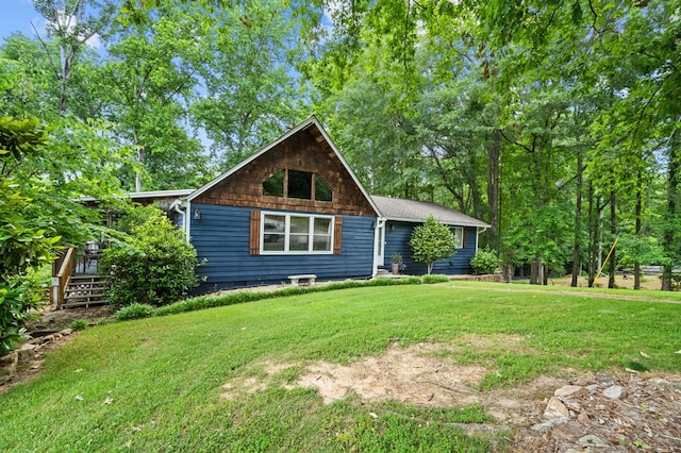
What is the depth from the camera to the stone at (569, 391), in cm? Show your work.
Opposite edges: (555, 396), (579, 385)
Actual span parallel to the image plane ≈ 22.3 cm
Apparent span = √((579 - 555)² + (396 - 385)²) = 26 px
Focal length ≈ 300 px
Distance = focal length × actual span / apparent span = 300 × 22.3 / 26 = 257.3 cm
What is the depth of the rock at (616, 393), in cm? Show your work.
Opposite edges: (603, 394), (626, 391)
Actual span parallel to the image plane ≈ 19.1 cm
Apparent span = √((626 - 603)² + (394 - 391)²) = 23 px
Distance = focal length × actual span / apparent span = 300 × 19.1 / 23 = 249.1 cm
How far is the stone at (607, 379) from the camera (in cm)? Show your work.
Opposite edges: (596, 378), (616, 378)
Actual span parallel to the image plane ≈ 19.1 cm
Apparent span = 616 - 596 = 20 px
Distance = focal length × actual span / apparent span = 300 × 19.1 / 20 = 286.5 cm
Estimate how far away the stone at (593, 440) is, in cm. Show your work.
Opposite edges: (577, 443), (606, 444)
Actual span parallel to the image plane ≈ 17.9 cm
Apparent span = √((606 - 577)² + (444 - 443)²) = 29 px
Distance = focal length × actual span / apparent span = 300 × 17.9 / 29 = 185.2 cm
